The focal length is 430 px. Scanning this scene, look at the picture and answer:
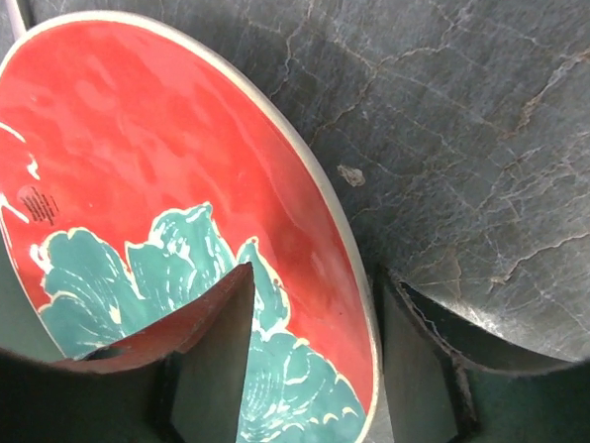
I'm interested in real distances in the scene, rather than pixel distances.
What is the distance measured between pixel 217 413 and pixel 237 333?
2.4 centimetres

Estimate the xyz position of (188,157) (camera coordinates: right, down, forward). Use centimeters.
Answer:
(-3.8, -2.3, 15.5)

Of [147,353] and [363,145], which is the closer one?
[147,353]

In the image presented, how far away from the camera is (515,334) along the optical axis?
133 mm

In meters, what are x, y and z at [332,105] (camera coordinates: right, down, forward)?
(0.012, -0.038, 0.140)

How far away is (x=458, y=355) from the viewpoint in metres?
0.07

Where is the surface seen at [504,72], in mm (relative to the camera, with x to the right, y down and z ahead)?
(56, -39, 110)

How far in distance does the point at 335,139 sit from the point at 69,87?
9.6cm

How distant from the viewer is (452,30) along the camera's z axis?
0.11 meters

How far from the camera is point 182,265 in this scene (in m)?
0.19

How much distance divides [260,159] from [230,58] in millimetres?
45

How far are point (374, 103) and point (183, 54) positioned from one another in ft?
0.19

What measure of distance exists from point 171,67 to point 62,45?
3.9 centimetres

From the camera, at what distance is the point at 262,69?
149mm

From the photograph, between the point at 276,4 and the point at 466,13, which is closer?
the point at 466,13

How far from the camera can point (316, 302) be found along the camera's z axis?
0.15 m

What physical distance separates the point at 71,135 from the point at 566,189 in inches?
6.80

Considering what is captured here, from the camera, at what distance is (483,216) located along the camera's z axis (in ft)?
0.41

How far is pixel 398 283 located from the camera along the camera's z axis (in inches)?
4.66

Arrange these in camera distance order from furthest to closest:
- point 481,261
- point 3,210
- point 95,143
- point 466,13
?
point 3,210
point 95,143
point 481,261
point 466,13

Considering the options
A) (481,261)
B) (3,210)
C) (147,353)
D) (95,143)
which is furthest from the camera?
(3,210)

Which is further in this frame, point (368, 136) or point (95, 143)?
point (95, 143)

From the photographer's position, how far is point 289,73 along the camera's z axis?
0.14 metres
